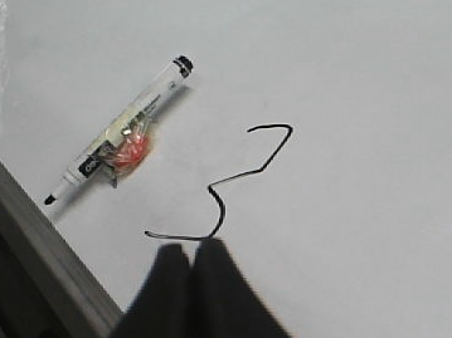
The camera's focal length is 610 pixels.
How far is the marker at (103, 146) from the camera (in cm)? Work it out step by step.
Actual size ≈ 13.7 cm
Opposite edges: (46, 204), (189, 61)
Size in pixels = √((189 − 46)² + (204 − 61)²) = 202 px
Depth = focal length × actual size ÷ size in pixels = 610 × 13.7 ÷ 202 = 41.4 cm
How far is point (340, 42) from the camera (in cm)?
41.0
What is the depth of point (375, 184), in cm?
33.3
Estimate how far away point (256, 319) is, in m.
0.084
